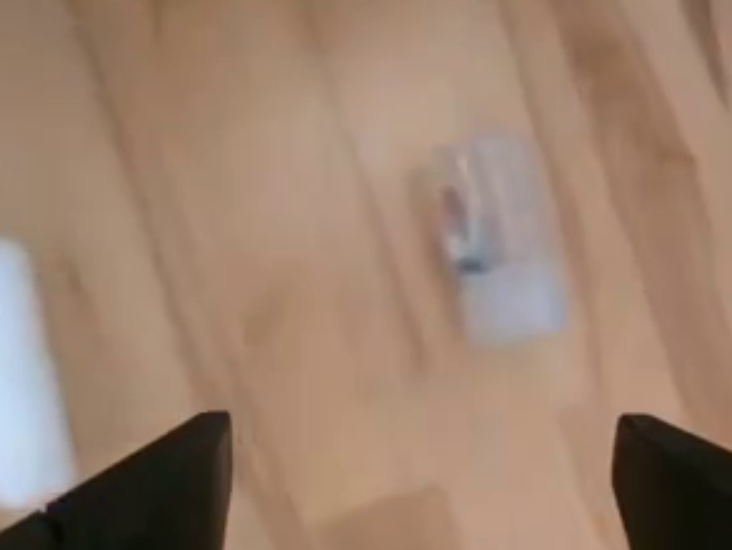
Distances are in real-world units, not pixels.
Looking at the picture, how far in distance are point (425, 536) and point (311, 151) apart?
13.2 centimetres

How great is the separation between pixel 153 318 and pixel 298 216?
0.057 m

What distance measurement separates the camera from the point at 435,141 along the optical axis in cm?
27.3

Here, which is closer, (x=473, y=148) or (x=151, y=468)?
(x=151, y=468)

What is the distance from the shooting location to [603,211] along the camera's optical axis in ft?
0.921

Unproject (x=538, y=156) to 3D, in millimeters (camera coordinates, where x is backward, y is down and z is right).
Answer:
(-278, -40, 58)

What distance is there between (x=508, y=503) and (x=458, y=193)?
0.344 feet

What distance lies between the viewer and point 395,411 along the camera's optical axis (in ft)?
0.874

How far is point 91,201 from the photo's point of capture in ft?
0.838

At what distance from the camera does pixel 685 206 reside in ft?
0.936

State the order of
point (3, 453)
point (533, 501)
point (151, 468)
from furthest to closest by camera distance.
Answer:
point (533, 501) > point (3, 453) > point (151, 468)

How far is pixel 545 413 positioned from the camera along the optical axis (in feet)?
0.899

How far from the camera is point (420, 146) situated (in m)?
0.273

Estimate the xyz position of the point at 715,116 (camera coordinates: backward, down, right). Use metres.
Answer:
(-0.289, -0.055, 0.122)

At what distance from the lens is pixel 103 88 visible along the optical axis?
0.258 m

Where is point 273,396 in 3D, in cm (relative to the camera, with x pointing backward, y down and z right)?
(-26.1, 3.9, -3.0)

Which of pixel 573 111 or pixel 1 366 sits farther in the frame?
pixel 573 111

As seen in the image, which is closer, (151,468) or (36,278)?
(151,468)

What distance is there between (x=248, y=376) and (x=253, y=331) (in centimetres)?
1.4

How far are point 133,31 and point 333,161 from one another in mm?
75

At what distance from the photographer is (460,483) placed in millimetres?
268

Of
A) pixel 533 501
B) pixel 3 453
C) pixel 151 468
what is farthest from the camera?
pixel 533 501

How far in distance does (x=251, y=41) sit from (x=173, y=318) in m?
0.093
